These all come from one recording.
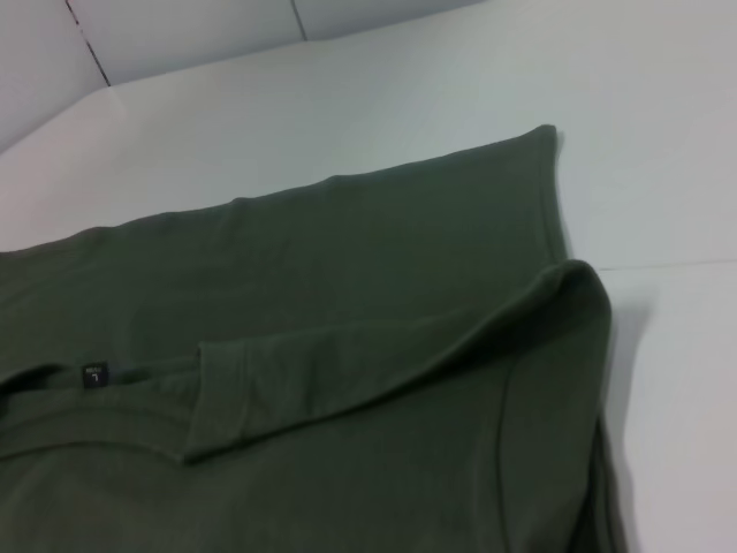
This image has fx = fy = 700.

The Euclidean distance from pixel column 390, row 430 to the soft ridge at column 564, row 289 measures eleven centimetres.
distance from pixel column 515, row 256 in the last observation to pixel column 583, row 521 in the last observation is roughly eighteen centimetres
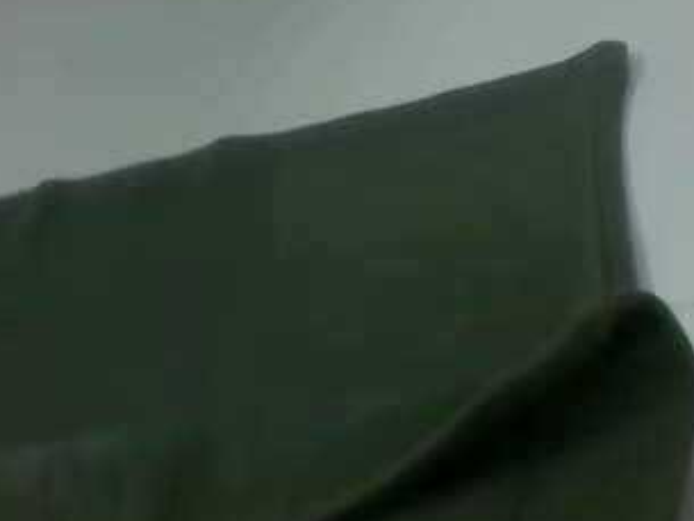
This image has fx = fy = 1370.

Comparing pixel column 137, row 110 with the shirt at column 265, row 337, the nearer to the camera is the shirt at column 265, row 337.
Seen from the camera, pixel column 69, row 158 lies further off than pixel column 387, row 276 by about eighteen centimetres.
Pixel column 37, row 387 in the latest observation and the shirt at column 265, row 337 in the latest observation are eight centimetres apart.
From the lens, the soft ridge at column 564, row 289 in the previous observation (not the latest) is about thirty-five centimetres away.
